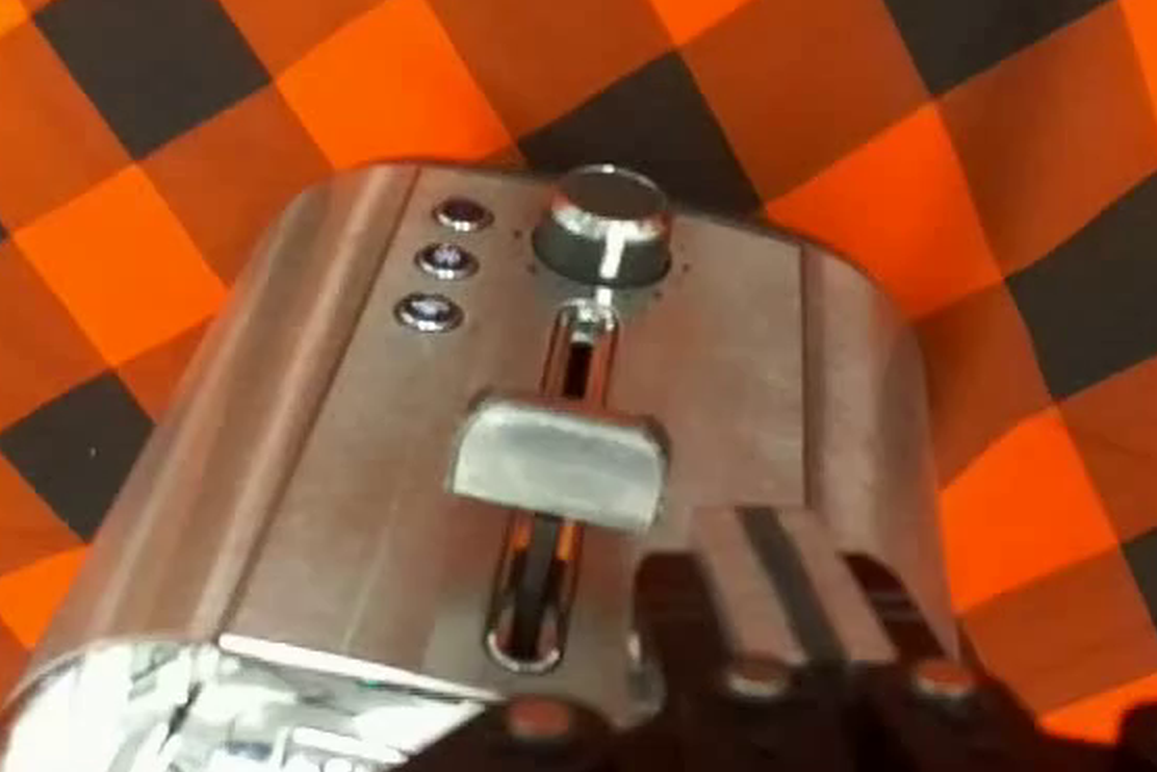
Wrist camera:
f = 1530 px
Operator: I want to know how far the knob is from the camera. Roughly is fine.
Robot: Roughly 0.28 m
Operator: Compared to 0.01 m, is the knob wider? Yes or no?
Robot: Yes
